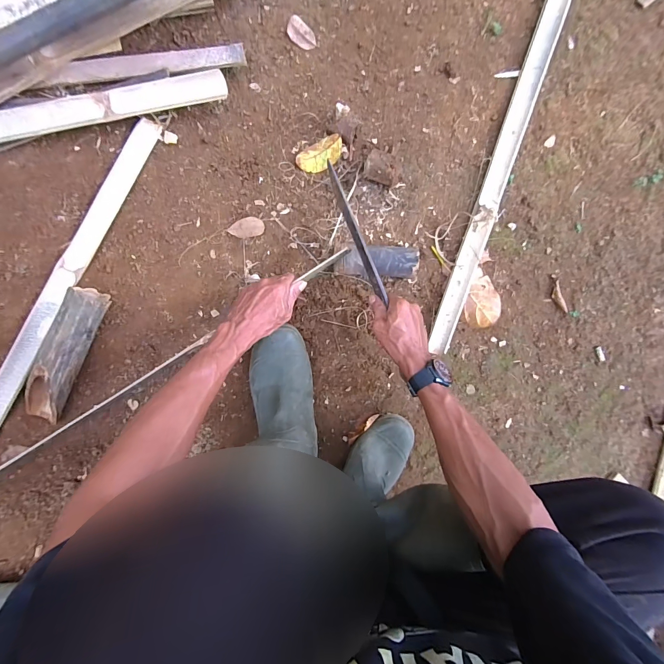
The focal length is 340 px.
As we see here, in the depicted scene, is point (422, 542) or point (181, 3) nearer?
point (422, 542)

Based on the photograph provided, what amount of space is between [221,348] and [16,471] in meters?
0.445

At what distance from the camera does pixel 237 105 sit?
0.552m

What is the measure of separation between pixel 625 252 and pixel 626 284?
0.195 ft

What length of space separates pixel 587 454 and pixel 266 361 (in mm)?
657

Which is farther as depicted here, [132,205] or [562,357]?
[562,357]

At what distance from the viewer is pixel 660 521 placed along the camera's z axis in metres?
0.331

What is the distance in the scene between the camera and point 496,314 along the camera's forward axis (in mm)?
601

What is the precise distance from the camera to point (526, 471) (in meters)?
0.660

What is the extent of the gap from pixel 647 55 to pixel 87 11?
0.886m

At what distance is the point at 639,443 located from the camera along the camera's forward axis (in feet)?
2.216

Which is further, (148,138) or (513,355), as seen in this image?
(513,355)

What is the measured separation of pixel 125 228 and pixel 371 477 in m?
0.566

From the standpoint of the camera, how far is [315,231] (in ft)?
1.883

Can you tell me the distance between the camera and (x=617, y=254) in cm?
60.6

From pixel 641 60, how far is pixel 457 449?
761 mm

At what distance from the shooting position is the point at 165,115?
20.81 inches

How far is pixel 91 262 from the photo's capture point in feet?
1.739

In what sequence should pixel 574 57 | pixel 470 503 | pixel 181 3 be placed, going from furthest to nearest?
pixel 574 57 > pixel 181 3 > pixel 470 503

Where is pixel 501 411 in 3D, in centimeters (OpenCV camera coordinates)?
(32.3, 15.1, 63.9)

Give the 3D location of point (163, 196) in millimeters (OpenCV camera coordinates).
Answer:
(-272, -219, 543)

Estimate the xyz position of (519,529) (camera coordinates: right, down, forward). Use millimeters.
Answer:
(179, 189, 322)

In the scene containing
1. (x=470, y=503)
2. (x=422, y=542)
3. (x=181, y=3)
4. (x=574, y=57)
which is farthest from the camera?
(x=574, y=57)
